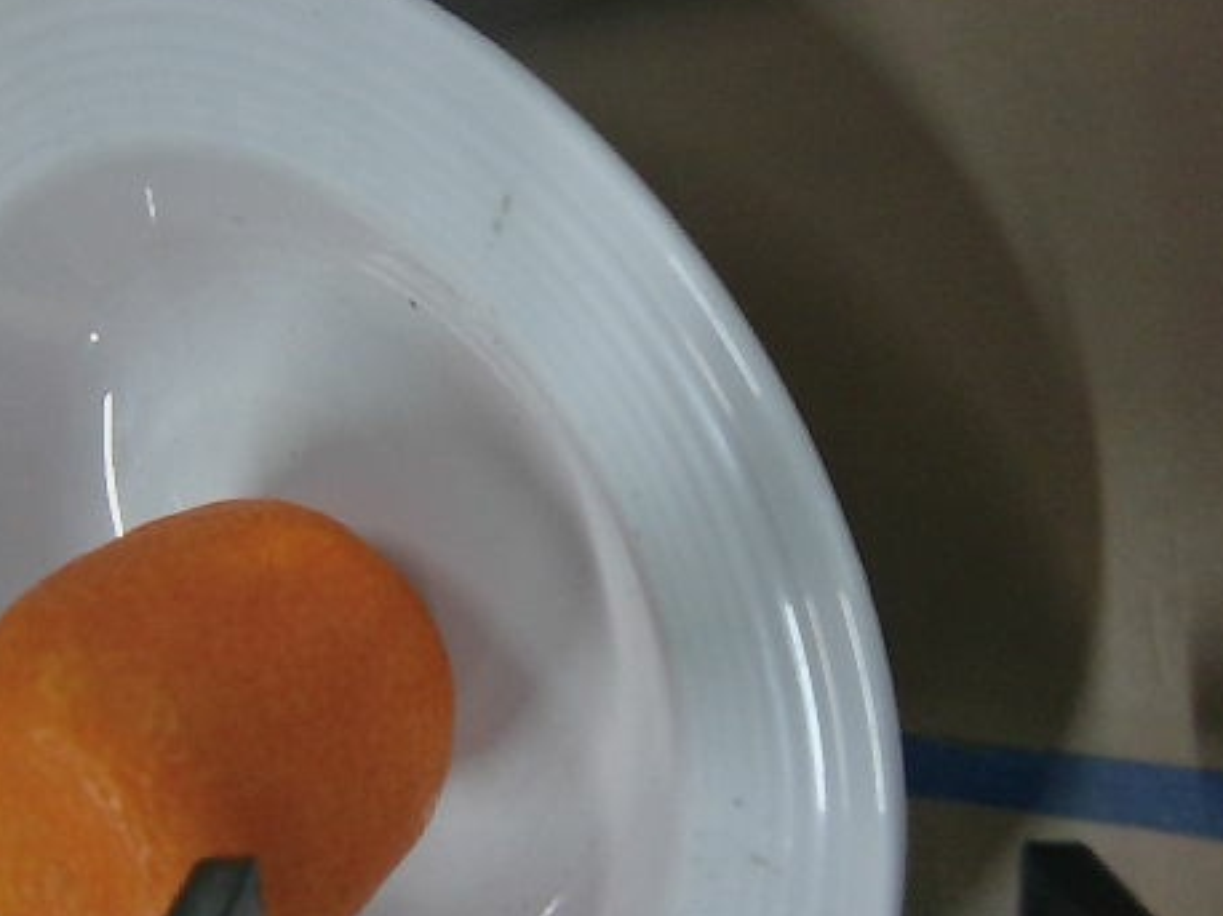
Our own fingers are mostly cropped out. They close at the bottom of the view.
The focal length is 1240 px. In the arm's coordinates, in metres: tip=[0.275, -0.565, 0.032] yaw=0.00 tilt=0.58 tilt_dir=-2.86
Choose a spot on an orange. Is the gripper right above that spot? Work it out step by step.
Orange: pixel (225, 684)
Spot straight below the gripper: (671, 834)
Offset right in the image ≈ -0.055 m
Offset up in the image ≈ 0.020 m
Image right, in the arm's axes = (cos(yaw), sin(yaw)) = (cos(0.00), sin(0.00)) = (1.000, 0.000)
Image up, in the arm's axes = (-sin(yaw), cos(yaw)) = (0.000, 1.000)
Move = offset right × image right + offset up × image up = -0.055 × (1.000, 0.000) + 0.020 × (0.000, 1.000) = (-0.055, 0.020) m
New position = tip + move = (0.275, -0.565) + (-0.055, 0.020) = (0.220, -0.545) m
Length of the move = √((-0.055)² + 0.020²) = 0.059 m
Lined up (within 0.02 m)? 0.059 ≥ 0.02, so no
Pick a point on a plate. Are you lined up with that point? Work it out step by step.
Plate: pixel (196, 217)
Spot straight below the gripper: (671, 834)
Offset right in the image ≈ -0.083 m
Offset up in the image ≈ 0.080 m
Image right, in the arm's axes = (cos(yaw), sin(yaw)) = (cos(0.00), sin(0.00)) = (1.000, 0.000)
Image up, in the arm's axes = (-sin(yaw), cos(yaw)) = (0.000, 1.000)
Move = offset right × image right + offset up × image up = -0.083 × (1.000, 0.000) + 0.080 × (0.000, 1.000) = (-0.083, 0.080) m
New position = tip + move = (0.275, -0.565) + (-0.083, 0.080) = (0.192, -0.485) m
Length of the move = √((-0.083)² + 0.080²) = 0.115 m
Lined up (within 0.02 m)? 0.115 ≥ 0.02, so no
